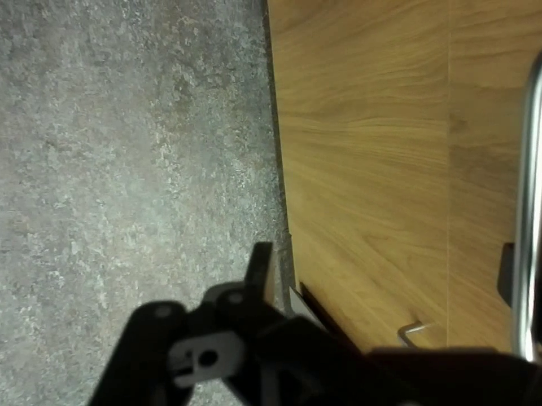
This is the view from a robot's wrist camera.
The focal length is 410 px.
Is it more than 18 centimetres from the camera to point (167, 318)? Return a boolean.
False

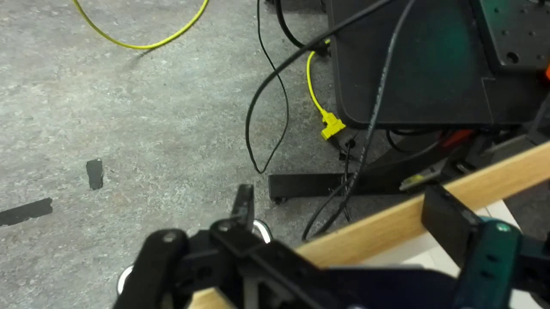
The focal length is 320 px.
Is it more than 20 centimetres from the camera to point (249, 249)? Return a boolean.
False

